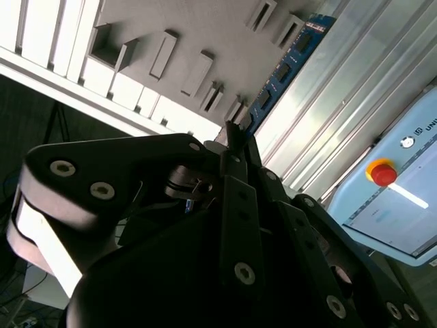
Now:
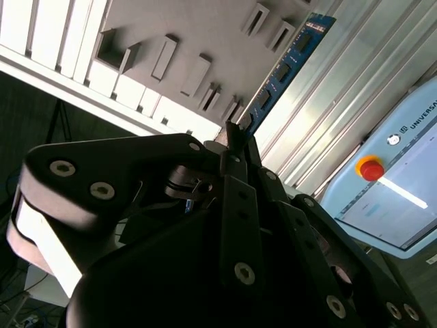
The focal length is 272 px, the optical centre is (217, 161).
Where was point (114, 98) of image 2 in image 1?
[110, 98]
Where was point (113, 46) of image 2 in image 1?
[109, 42]
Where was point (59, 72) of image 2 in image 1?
[51, 70]
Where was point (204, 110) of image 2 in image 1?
[206, 110]
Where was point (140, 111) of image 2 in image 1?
[138, 112]
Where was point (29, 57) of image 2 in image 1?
[20, 54]
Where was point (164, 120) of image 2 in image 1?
[164, 121]
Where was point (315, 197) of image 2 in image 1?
[322, 202]
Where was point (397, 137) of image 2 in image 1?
[411, 139]
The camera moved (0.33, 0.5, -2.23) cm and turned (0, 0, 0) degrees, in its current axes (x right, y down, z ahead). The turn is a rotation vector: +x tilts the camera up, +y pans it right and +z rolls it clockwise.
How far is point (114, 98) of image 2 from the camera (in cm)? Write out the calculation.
Same point in image 1: (110, 98)
Lens distortion: small
Without the rotation = (110, 98) rotated by (0, 0, 0) degrees = (110, 98)
Disparity in x = 110 − 114 = -4 px, too small to triangulate
Depth by eye ≈ 38.9 cm
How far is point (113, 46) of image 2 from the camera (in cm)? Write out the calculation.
Same point in image 1: (109, 42)
Lens distortion: small
Without the rotation = (109, 42) rotated by (0, 0, 0) degrees = (109, 42)
Disparity in x = 109 − 113 = -4 px, too small to triangulate
Depth by eye ≈ 34.3 cm
